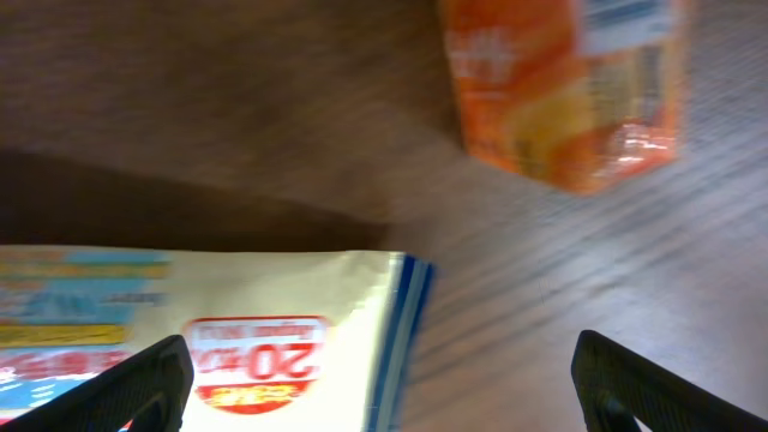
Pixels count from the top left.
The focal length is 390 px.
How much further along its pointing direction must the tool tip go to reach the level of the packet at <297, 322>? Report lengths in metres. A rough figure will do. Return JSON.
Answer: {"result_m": 0.02}
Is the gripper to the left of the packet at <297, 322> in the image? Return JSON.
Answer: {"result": false}
